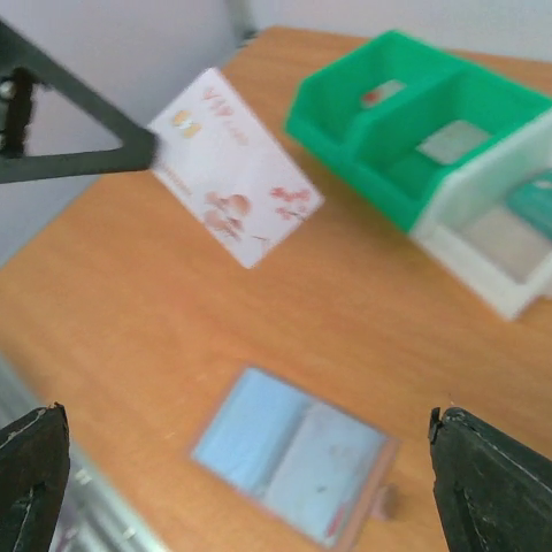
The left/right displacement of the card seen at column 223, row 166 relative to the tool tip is 12 millimeters left.
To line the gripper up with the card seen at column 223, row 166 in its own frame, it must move 25 millimeters up.
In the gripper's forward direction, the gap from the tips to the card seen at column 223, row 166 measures 140 millimeters.
